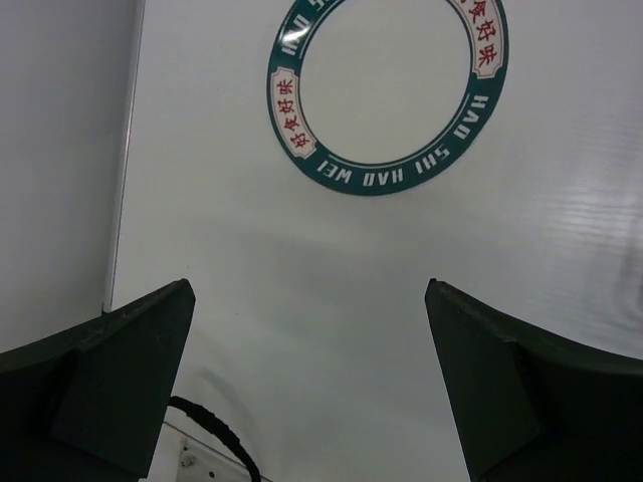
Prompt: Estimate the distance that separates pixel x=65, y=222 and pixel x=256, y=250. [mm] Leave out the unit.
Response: 301

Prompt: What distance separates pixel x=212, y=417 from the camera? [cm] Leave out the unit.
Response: 33.3

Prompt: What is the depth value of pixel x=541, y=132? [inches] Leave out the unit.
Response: 9.9

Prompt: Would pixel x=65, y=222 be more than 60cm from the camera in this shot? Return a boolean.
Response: false

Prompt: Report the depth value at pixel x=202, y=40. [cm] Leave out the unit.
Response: 36.4

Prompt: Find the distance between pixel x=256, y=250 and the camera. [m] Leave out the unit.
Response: 0.351

